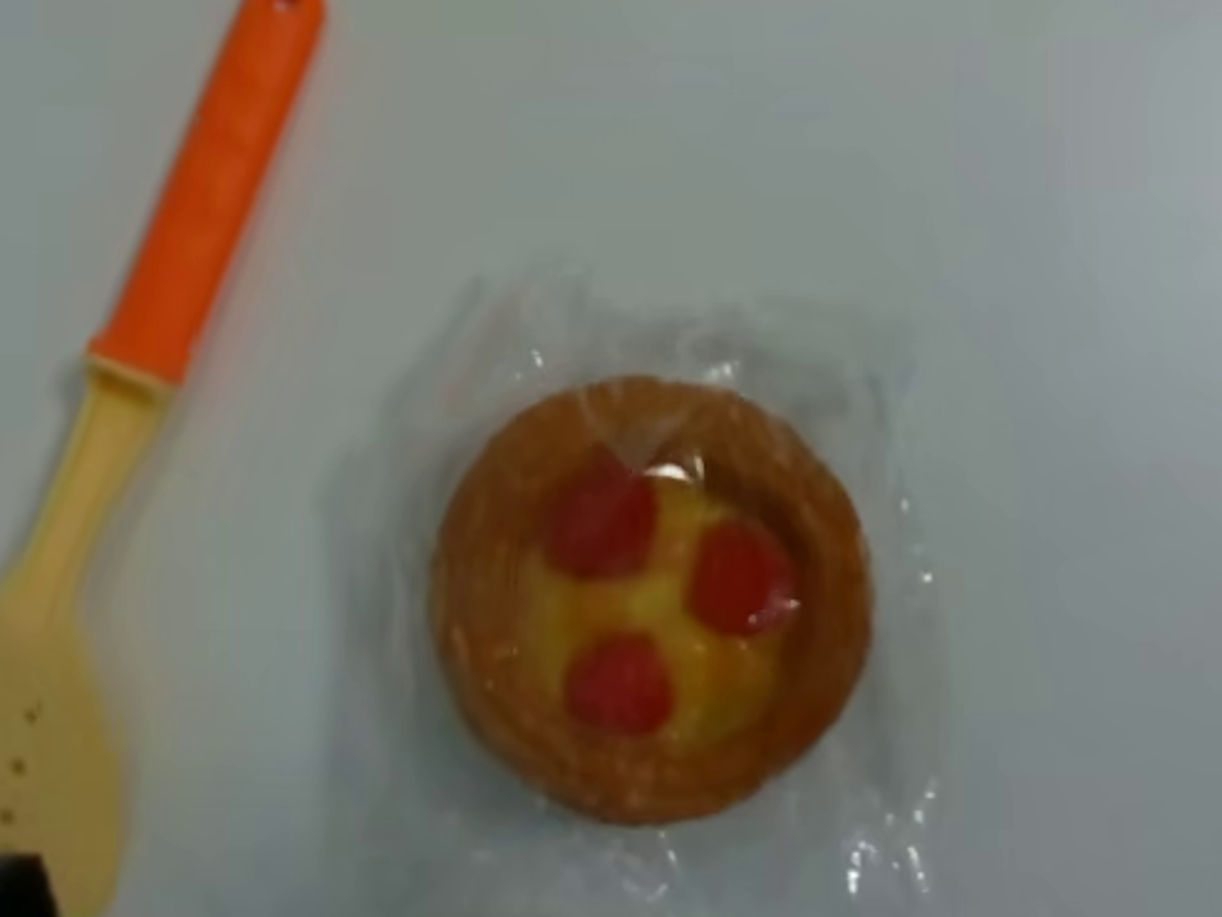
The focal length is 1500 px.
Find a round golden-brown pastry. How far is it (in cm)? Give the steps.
Location: (653, 571)
Endpoints: (492, 439), (804, 751)
Size in the image = √((804 - 492)² + (751 - 439)²) = 441 px
Physical size ≈ 7.4 cm
Distance from the camera = focal length · physical size / size in the image = 1500 · 7.4 / 441 = 25.2 cm
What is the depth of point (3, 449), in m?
0.287
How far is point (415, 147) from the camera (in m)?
0.287
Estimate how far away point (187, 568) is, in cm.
28.7
